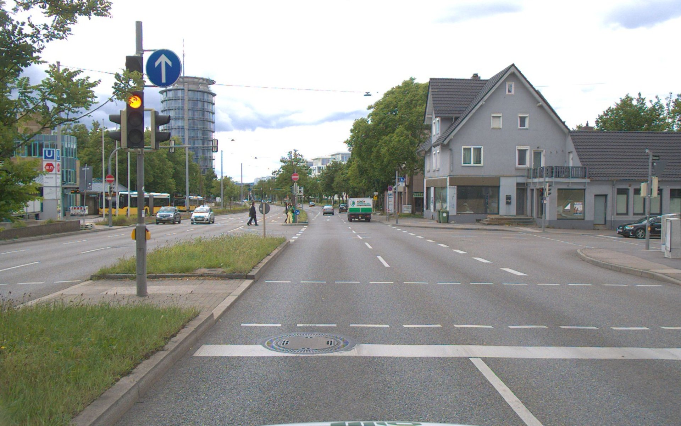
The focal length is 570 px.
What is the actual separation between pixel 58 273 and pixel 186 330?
324 inches

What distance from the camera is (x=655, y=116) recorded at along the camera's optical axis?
5070 centimetres

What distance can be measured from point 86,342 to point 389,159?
186 feet

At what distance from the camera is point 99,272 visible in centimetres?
1299

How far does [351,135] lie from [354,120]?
1.82m

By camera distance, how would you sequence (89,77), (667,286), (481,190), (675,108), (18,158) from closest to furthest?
(18,158), (89,77), (667,286), (481,190), (675,108)

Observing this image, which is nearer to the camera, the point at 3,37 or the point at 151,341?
the point at 3,37

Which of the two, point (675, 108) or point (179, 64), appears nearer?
point (179, 64)

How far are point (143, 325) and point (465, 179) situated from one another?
41.6 meters

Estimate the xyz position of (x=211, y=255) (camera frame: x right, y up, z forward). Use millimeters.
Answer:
(-3136, -1020, 13353)

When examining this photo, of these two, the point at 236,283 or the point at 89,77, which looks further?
the point at 236,283

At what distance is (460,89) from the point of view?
164ft

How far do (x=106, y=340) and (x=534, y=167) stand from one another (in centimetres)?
4442

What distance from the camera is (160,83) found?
30.2 feet

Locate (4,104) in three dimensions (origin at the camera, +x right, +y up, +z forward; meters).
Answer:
(-3.09, 0.90, 5.18)

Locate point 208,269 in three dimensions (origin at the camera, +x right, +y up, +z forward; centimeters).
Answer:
(-288, -119, 1201)

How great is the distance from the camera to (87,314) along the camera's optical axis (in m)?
6.08

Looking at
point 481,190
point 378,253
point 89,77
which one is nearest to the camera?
point 89,77

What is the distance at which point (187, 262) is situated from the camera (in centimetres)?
1237

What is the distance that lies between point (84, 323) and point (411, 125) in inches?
2247

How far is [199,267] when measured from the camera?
1226 cm

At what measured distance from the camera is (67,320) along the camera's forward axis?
6.02 m

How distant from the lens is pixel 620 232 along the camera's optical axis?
3726cm
